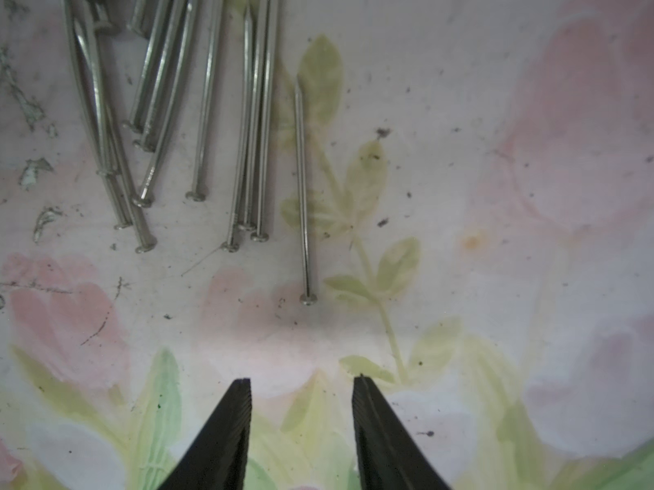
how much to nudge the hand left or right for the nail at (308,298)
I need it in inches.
Around 0.1 in to the right.

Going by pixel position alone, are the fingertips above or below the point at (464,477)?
The fingertips appear above the point at (464,477) in the photo.

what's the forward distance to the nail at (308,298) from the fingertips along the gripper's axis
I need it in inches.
1.1 in along the approach axis.

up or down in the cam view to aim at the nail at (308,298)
Up in the wrist-cam view.

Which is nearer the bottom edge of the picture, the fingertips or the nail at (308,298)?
The fingertips are closer to the bottom edge than the nail at (308,298).

